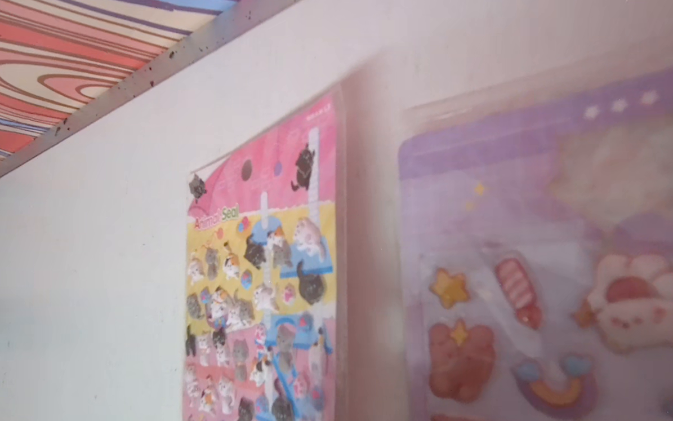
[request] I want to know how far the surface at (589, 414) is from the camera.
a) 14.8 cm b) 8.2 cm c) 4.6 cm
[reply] b
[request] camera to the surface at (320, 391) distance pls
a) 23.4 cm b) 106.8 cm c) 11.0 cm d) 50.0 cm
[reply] c
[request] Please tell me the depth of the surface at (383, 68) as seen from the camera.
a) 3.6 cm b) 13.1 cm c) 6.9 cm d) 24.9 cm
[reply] b
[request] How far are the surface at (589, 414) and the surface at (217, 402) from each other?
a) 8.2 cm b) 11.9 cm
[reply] b
